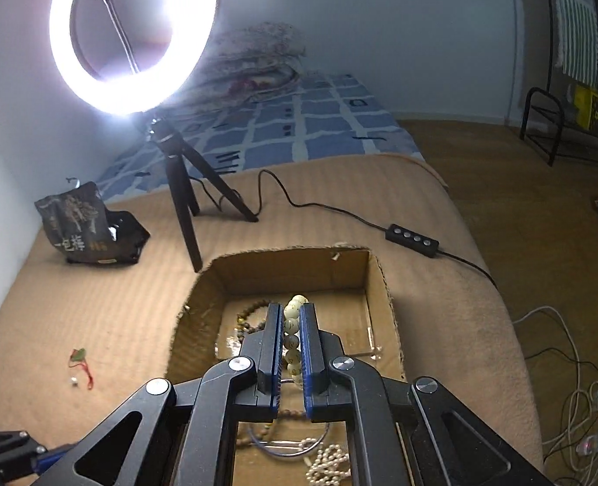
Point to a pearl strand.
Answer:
[329,471]

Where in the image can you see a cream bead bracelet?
(292, 336)

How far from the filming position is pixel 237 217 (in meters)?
0.42

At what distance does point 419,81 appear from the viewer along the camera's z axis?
4.136 ft

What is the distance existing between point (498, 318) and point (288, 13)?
1509 millimetres

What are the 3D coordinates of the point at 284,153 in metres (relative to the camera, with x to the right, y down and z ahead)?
(-0.032, -0.198, 0.573)

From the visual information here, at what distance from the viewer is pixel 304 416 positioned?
0.642 ft

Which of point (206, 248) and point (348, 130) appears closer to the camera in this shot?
point (206, 248)

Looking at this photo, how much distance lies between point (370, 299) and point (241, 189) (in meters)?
0.32

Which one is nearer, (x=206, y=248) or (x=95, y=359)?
(x=95, y=359)

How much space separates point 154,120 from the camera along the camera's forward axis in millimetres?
269

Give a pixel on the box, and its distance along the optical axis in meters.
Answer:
[384, 288], 0.209 meters

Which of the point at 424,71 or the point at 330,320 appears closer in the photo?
the point at 330,320

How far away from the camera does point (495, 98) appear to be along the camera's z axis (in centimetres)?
123.7

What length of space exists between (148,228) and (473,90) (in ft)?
6.10

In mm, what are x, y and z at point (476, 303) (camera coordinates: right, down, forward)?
(200, 68, 249)

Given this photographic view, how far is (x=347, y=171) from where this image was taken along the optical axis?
1.519 feet

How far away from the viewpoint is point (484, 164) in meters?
1.03

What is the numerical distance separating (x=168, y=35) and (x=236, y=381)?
28.3 centimetres

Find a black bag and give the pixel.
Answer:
[87, 227]

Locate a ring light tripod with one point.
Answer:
(187, 196)

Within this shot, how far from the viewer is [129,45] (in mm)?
188
